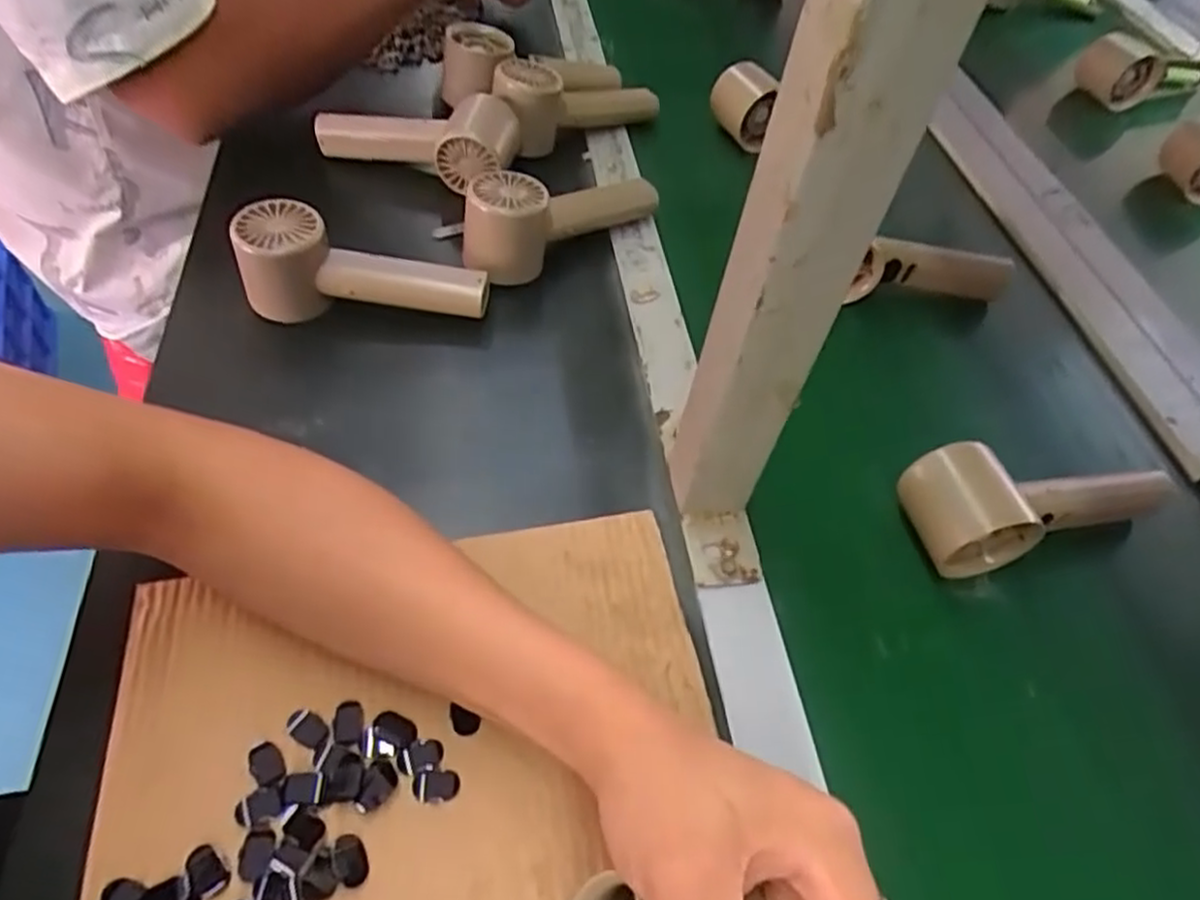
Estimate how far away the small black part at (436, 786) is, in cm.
33.1
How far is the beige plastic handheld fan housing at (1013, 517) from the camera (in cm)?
43.9
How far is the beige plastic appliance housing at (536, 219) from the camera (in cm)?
56.2
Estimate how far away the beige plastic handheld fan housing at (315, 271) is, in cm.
50.8
